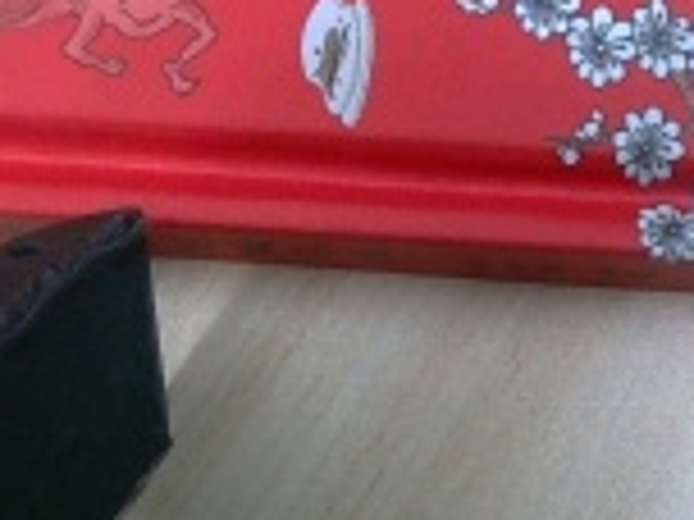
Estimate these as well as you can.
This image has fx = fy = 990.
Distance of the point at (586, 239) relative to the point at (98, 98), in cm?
About 4.6 centimetres
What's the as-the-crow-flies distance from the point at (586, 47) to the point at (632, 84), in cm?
About 0.5 centimetres
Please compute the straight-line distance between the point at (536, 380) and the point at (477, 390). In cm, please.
About 0.6 centimetres
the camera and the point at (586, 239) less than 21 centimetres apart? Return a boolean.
True
